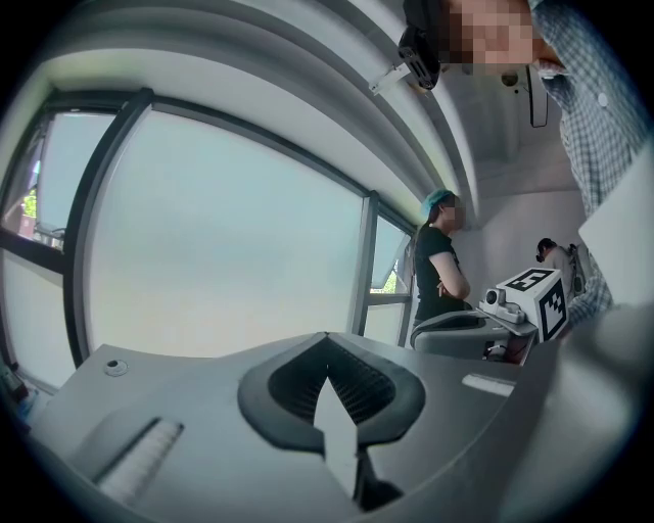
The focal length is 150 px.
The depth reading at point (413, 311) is 174.8 cm.
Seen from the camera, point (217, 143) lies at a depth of 59.7 cm.
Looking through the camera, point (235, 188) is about 68.9 cm away.
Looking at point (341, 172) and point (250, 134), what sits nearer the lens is point (250, 134).
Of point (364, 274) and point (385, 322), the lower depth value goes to point (364, 274).
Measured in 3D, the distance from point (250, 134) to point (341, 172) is 65.2 cm.
